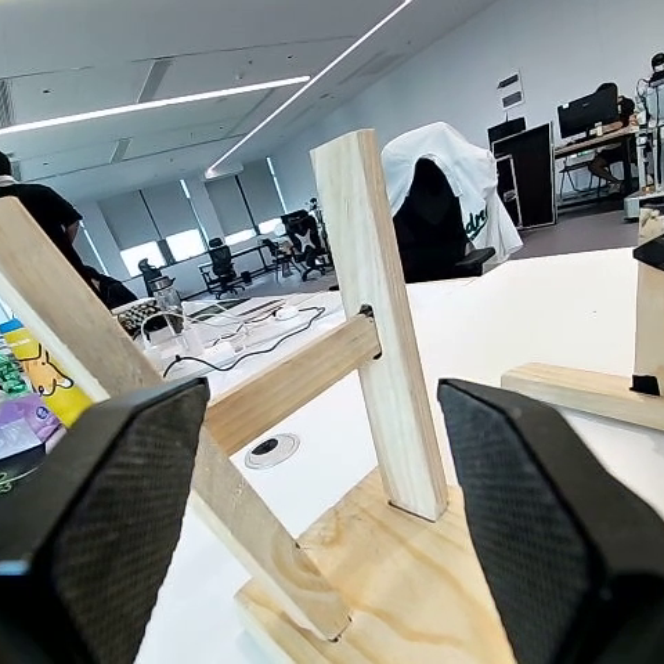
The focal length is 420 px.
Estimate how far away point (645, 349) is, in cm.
28.6
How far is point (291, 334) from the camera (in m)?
0.876
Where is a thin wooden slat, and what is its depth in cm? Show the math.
Position in the image: (350, 179)
Edges: (342, 137), (418, 514)
Size in pixels = sqrt((418 - 342)^2 + (514 - 137)^2) = 385 px
Physical size: about 20.9 cm
Distance = focal length * physical size / size in pixels = 420 * 20.9 / 385 = 22.8 cm
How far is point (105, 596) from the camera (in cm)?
6.0
